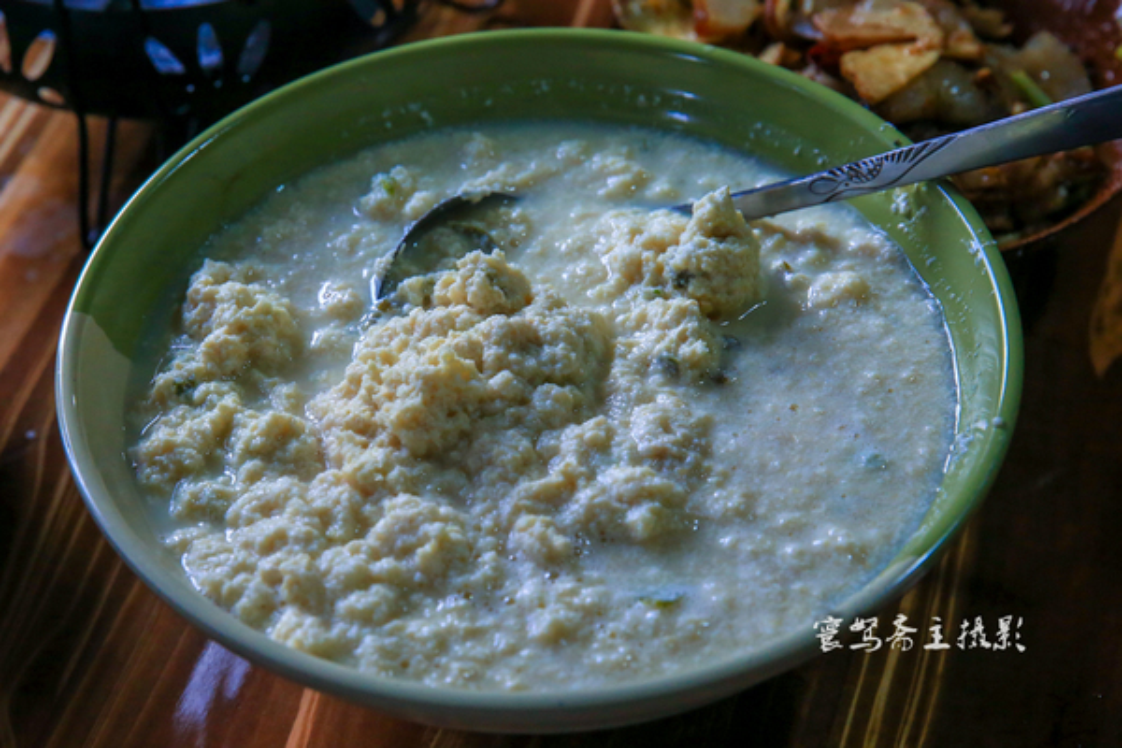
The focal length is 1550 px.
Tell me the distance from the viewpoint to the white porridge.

Somewhere near 36.9 centimeters.

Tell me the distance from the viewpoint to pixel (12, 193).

Somewhere near 50.4 centimeters.

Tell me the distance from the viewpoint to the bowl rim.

Somewhere near 31.1 centimeters.

